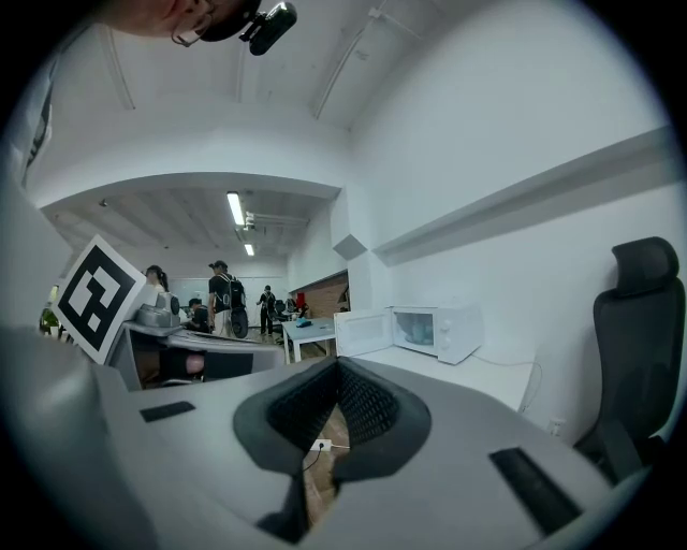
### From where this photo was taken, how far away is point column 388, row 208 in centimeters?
114.8

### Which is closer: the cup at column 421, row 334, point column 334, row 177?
cup at column 421, row 334

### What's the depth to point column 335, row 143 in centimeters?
151.4

